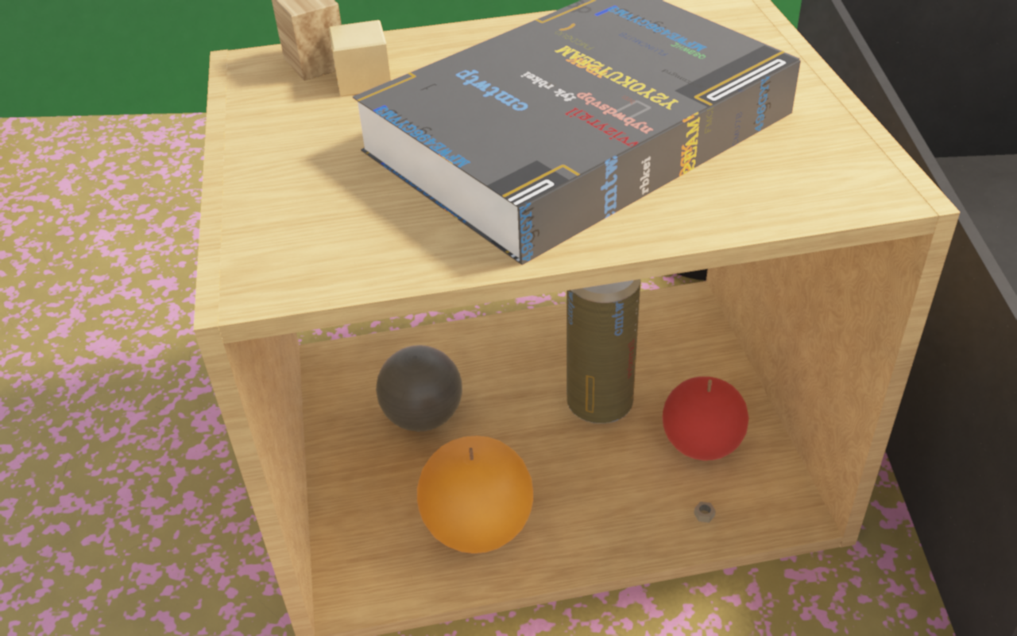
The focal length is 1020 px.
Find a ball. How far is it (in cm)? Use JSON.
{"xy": [419, 388], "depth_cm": 75.6}
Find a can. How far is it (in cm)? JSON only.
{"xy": [601, 350], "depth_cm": 74.0}
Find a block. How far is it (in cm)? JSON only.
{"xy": [359, 56], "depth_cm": 62.7}
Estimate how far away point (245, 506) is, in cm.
76.6
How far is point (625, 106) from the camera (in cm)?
55.2
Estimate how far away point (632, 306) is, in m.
0.72
